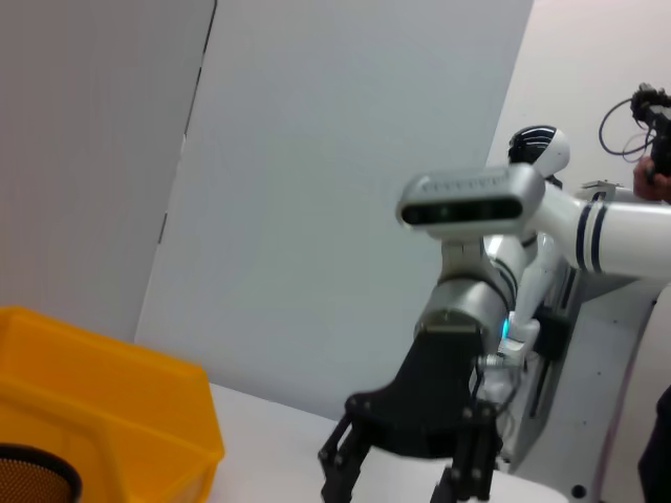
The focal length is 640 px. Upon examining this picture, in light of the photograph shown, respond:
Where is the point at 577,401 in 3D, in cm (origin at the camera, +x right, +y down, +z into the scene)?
(75.4, 45.0, 195.6)

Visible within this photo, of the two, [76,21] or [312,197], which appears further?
[312,197]

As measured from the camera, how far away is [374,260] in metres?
0.847

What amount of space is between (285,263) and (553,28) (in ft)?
6.756

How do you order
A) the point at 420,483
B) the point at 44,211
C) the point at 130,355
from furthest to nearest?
the point at 420,483, the point at 44,211, the point at 130,355

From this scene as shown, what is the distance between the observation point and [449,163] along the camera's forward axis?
0.826 m

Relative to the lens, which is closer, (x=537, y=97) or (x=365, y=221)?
(x=365, y=221)

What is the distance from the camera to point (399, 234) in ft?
2.753

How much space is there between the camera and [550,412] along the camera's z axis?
1.972 m

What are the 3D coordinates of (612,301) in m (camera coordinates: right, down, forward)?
(0.851, 0.143, 1.931)

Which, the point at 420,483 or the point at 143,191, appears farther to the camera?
the point at 143,191

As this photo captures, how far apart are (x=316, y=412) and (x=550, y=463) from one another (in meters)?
1.386

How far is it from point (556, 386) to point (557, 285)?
1.021 ft

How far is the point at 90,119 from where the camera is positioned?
0.646 metres

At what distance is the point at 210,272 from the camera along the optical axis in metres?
0.883

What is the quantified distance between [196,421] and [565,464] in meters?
1.760

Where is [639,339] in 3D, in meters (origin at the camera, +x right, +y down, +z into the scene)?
(0.926, 0.255, 1.926)

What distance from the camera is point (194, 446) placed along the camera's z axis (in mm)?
511

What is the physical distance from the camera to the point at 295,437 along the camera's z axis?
746 millimetres

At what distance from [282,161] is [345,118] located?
0.101 metres

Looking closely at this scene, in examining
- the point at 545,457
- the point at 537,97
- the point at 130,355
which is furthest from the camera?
the point at 537,97

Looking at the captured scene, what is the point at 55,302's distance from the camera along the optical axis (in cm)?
68.0

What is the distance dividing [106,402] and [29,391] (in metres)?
0.138
